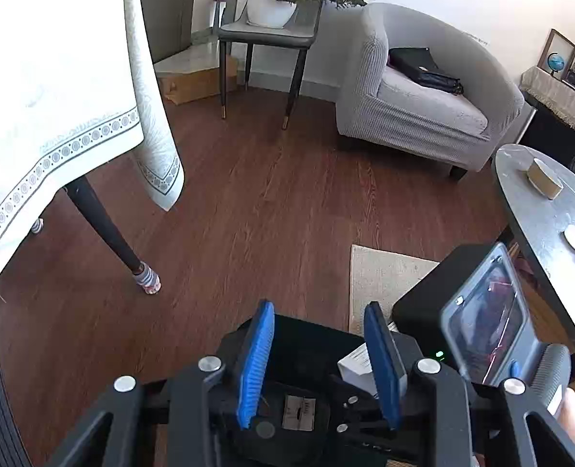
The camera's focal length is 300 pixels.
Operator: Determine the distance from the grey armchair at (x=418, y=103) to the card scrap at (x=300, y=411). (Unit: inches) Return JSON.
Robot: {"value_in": 40.8}
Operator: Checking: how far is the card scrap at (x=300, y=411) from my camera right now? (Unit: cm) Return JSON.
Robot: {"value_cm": 52.6}
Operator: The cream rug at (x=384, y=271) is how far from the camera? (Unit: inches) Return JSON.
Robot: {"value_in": 32.0}
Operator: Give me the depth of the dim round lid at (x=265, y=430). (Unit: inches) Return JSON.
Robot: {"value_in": 19.3}
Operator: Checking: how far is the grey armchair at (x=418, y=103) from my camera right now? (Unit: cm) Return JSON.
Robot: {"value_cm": 92.9}
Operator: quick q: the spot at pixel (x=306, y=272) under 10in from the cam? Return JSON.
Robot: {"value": false}
